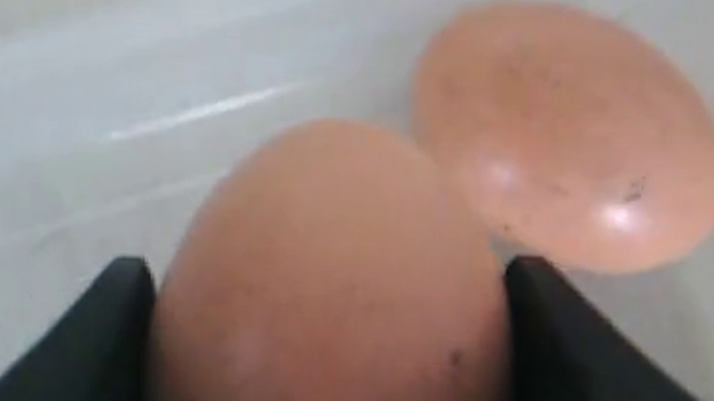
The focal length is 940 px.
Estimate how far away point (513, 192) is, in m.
0.17
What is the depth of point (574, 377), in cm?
9.1
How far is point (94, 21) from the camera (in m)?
0.20
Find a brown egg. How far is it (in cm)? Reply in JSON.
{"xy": [330, 348], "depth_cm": 9.0}
